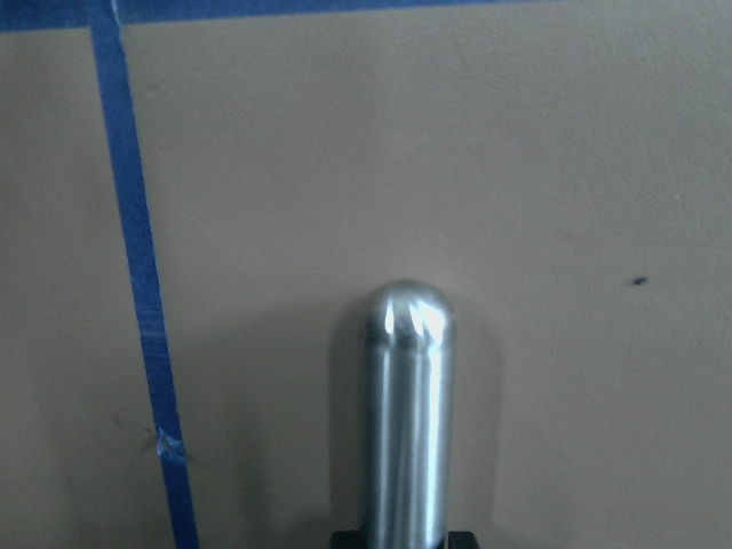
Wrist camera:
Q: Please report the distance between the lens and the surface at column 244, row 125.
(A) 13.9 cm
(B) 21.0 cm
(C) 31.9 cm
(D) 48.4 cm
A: (A)
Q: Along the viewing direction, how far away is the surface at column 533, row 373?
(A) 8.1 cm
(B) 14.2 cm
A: (B)
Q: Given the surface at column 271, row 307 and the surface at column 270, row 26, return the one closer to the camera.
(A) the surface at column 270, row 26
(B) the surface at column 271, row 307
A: (A)
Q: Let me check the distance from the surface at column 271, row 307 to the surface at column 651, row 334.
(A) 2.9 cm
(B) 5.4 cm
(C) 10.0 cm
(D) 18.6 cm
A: (C)
